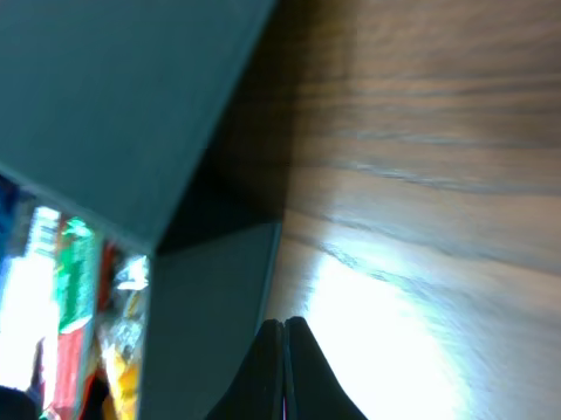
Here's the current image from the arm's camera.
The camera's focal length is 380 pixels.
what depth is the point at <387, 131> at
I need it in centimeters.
15.6
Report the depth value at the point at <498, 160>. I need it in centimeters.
13.6
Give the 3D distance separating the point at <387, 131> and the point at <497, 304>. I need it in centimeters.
8.0
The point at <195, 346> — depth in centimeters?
15.7
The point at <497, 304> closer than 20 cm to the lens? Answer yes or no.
yes
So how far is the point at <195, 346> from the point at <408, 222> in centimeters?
10.2
